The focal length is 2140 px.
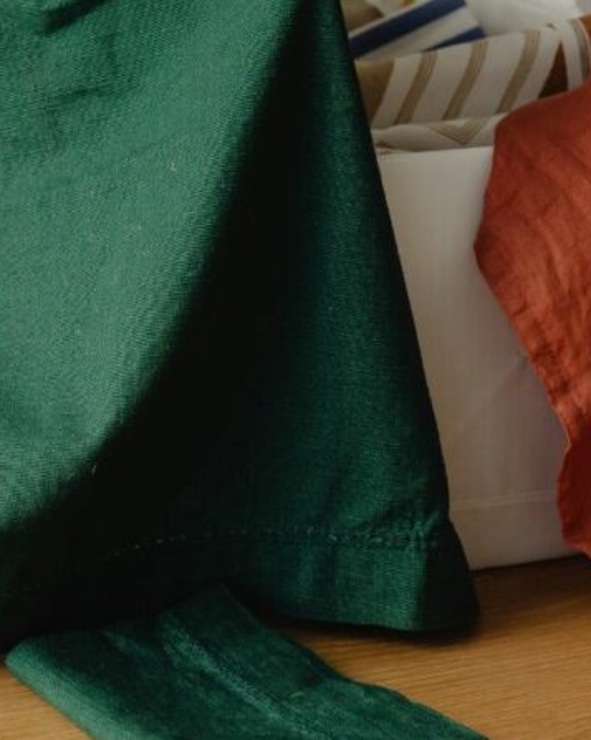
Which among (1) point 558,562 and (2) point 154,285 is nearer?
(2) point 154,285

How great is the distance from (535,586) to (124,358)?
205mm

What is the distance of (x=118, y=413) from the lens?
71 centimetres

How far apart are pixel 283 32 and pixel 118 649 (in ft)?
0.72

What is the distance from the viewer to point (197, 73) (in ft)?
2.43

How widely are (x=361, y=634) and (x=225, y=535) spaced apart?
0.20 ft

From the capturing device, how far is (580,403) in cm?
80

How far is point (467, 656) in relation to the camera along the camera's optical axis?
76 cm

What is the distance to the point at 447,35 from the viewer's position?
1.05m

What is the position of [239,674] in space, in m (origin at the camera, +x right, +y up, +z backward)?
(-0.02, -0.10, -0.72)

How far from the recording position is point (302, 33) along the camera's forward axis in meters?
0.73

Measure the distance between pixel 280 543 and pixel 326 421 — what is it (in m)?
0.05

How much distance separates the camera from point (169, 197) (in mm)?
725

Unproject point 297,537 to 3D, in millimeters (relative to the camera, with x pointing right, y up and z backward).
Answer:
(0, -60, -769)

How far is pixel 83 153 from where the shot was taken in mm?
760

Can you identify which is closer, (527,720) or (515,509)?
(527,720)

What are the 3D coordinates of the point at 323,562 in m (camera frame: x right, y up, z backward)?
(0.01, -0.07, -0.77)

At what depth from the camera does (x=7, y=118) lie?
780 millimetres

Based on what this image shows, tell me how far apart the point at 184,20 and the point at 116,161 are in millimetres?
56

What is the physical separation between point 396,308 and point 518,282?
2.6 inches
